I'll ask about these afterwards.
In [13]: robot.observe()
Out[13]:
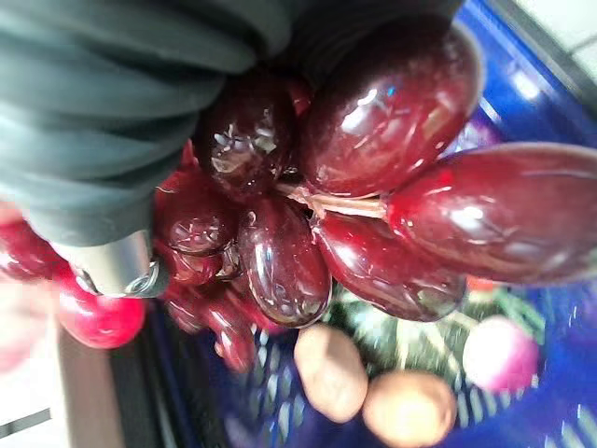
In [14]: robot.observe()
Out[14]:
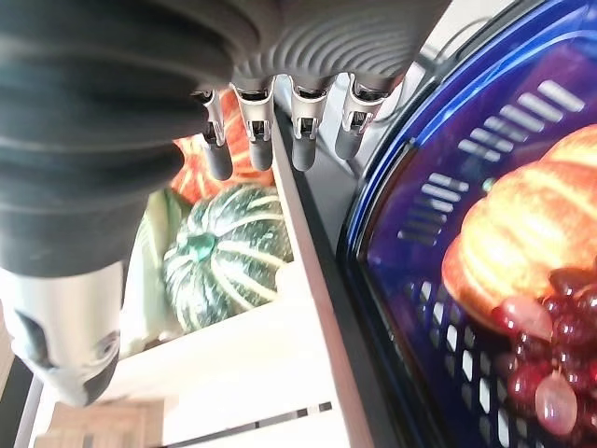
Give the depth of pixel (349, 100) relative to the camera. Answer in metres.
approximately 0.127 m
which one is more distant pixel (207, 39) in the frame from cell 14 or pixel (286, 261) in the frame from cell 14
pixel (286, 261) in the frame from cell 14
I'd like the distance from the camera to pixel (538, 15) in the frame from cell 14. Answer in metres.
approximately 0.190 m
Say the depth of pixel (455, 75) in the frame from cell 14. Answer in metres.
approximately 0.236 m
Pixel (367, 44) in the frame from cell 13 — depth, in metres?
approximately 0.061 m
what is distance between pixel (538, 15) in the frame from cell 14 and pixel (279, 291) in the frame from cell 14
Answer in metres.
approximately 0.284 m
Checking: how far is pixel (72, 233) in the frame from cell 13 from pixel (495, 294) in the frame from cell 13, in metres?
approximately 0.355 m
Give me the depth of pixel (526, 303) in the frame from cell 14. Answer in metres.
approximately 0.231 m
